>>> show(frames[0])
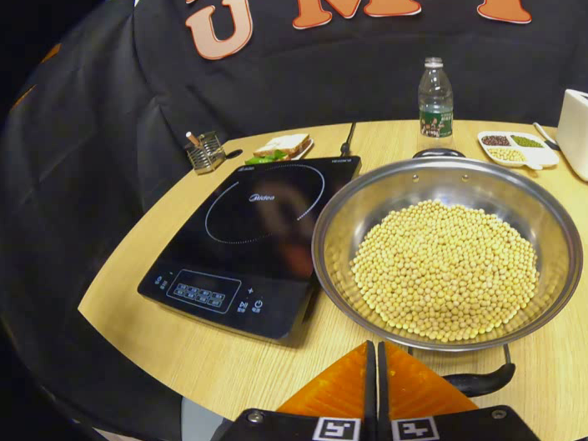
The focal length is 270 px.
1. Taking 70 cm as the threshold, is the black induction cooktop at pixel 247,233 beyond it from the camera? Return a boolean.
false
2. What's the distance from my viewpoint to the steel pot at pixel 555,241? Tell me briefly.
The steel pot at pixel 555,241 sits about 16.1 cm away.
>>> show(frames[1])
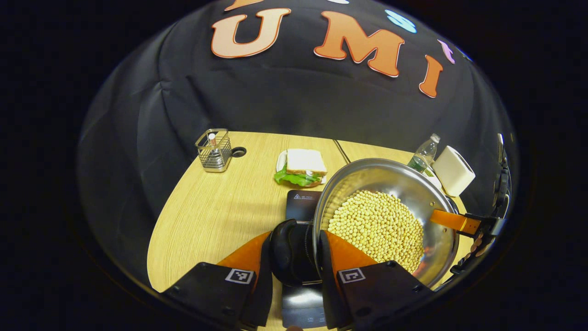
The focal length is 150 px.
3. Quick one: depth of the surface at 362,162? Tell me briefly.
20.4 cm from the camera.
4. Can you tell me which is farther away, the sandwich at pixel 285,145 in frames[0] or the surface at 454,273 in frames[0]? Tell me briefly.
The sandwich at pixel 285,145 in frames[0] is farther.
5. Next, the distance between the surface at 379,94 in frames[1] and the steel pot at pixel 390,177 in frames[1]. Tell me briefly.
It's about 49.0 cm.
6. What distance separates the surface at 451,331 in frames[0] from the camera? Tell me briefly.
Roughly 17.5 cm from the viewpoint.
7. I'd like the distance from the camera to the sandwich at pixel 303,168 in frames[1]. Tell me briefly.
Estimated at 36.9 cm.
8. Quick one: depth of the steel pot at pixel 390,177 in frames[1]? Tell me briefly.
Its depth is about 21.6 cm.
